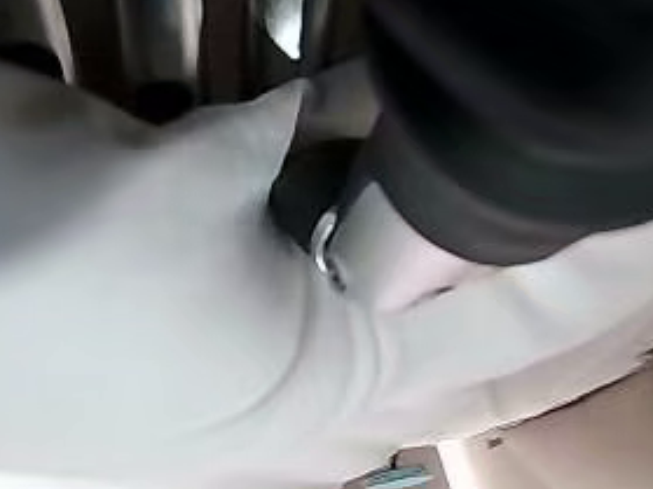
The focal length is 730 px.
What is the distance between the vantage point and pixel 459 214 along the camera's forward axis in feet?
0.357

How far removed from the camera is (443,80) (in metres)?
0.085

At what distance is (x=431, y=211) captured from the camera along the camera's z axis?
0.369 ft

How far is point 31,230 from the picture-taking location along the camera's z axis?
11.9 cm
